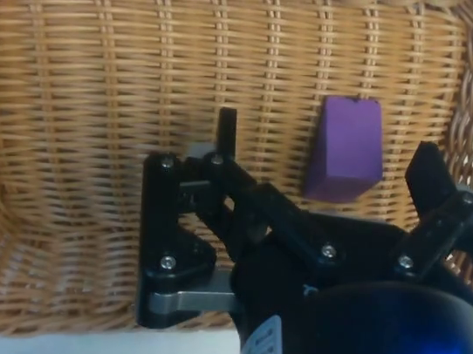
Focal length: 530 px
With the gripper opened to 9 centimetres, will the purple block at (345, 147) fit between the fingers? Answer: yes
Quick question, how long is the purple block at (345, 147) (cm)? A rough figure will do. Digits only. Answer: 6
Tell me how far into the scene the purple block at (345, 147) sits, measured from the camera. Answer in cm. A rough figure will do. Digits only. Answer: 27
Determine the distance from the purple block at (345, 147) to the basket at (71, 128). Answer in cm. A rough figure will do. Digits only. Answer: 14
